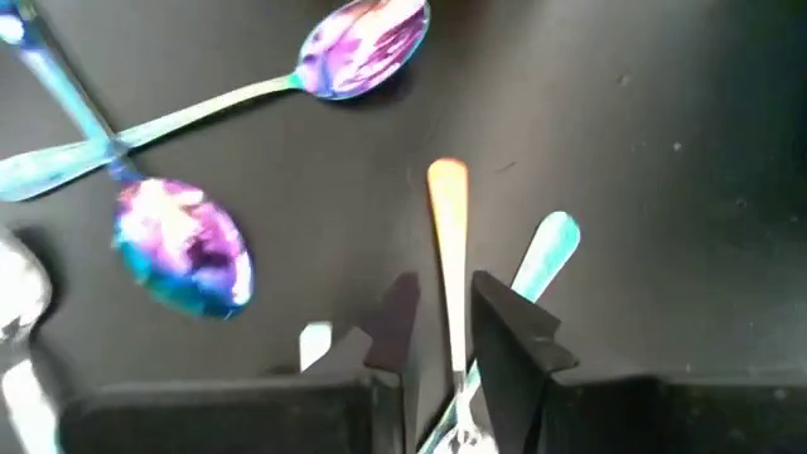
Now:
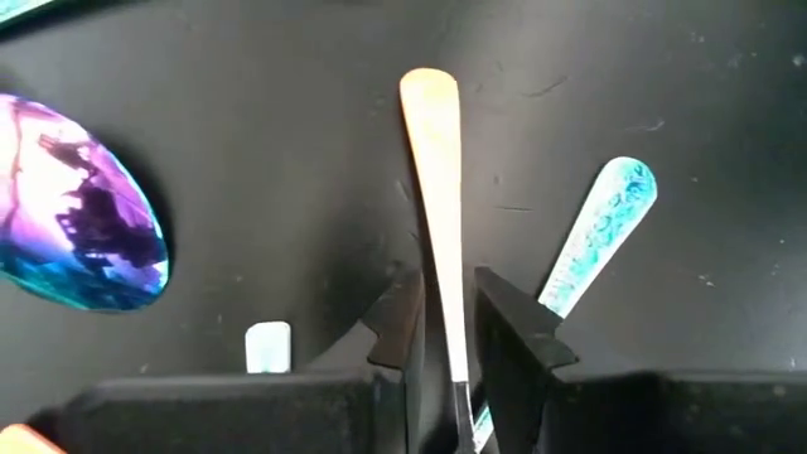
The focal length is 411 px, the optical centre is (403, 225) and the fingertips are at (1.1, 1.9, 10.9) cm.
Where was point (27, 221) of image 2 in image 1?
[165, 255]
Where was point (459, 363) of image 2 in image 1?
[454, 353]
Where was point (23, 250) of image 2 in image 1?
[161, 274]
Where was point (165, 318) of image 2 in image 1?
[247, 320]
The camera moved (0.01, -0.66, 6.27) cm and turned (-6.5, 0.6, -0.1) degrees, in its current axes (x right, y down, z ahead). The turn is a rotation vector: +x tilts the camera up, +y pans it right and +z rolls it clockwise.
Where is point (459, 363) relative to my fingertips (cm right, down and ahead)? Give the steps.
Match in image 1: (454, 353)
Lens distortion: small
Without the rotation = (454, 353) rotated by (6.5, -0.6, 0.1) degrees = (448, 303)
Shift in y = 303 - 363 = -60 px
Pixels from centre = 303 - 225 = 78 px
Depth = (focal length * move down - pixels from centre * move ahead) / shift = (411 * (-0.66) - 78 * 6.27) / (-60) = (-271.26 - 489.06) / (-60) = -760.32 / (-60) = 12.7 cm
Right of the camera = (x - centre x) * depth / focal length = (459 - 403) * 12.7 / 411 = 1.7 cm
Down from the camera = (y - centre y) * depth / focal length = (363 - 225) * 12.7 / 411 = 4.3 cm
From the fingertips = (right, down, depth) - fingertips = (1.7, 4.3, 12.7) - (1.1, 1.9, 10.9) = (0.6, 2.4, 1.8) cm
Is that point where the fingertips would close? no
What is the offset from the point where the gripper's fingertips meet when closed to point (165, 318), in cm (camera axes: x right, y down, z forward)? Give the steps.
Match in image 1: (247, 320)
Lens distortion: small
Without the rotation = (247, 320) rotated by (6.5, -0.6, 0.1) degrees = (245, 272)
Shift in x = 245 - 165 = 80 px
Pixels from centre = 245 - 403 = -158 px
Depth = (focal length * move right - pixels from centre * move ahead) / shift = (411 * 0.01 - (-158) * 6.27) / 80 = (4.11 - (-990.66)) / 80 = 994.77 / 80 = 12.4 cm
Right of the camera = (x - centre x) * depth / focal length = (165 - 403) * 12.4 / 411 = -7.2 cm
Down from the camera = (y - centre y) * depth / focal length = (318 - 225) * 12.4 / 411 = 2.8 cm
From the fingertips = (right, down, depth) - fingertips = (-7.2, 2.8, 12.4) - (1.1, 1.9, 10.9) = (-8.3, 0.9, 1.5) cm
Is that point where the fingertips would close? no
